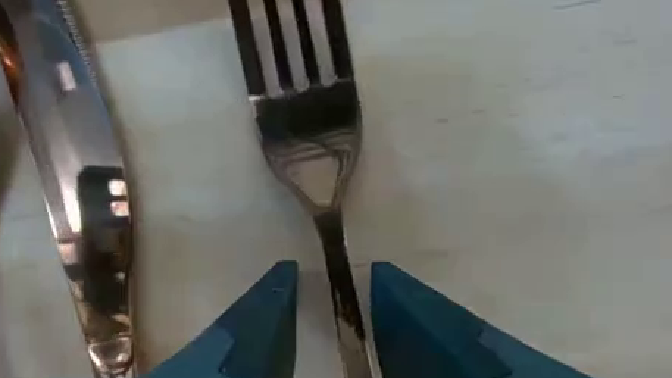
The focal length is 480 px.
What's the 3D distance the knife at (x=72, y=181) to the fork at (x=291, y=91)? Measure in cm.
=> 5.3 centimetres
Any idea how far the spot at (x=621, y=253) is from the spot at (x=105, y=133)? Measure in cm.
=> 11.9 centimetres
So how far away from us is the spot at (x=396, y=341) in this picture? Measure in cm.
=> 8.7 centimetres
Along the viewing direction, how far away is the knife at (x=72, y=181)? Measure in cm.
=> 10.1 centimetres
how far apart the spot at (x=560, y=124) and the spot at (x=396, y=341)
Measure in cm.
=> 5.9 centimetres
